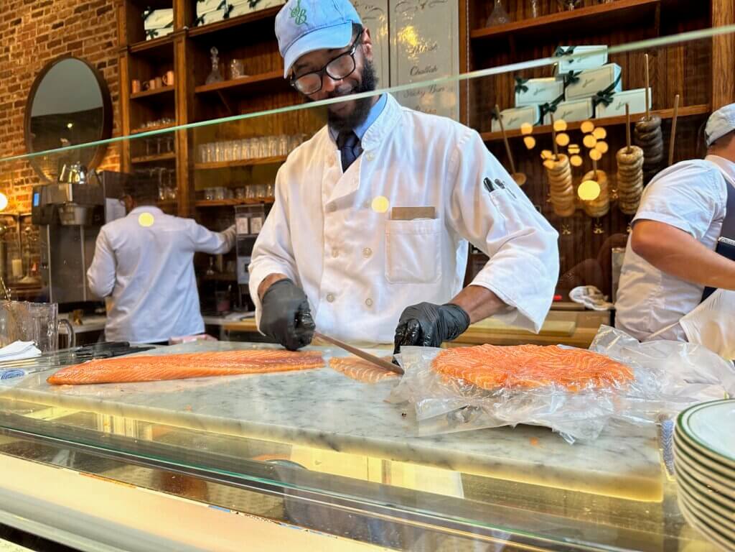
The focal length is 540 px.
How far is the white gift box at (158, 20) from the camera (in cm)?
419.5
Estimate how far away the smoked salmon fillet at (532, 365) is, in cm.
78.3
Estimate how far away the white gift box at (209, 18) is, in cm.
394.1
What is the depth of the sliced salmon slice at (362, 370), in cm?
103.1
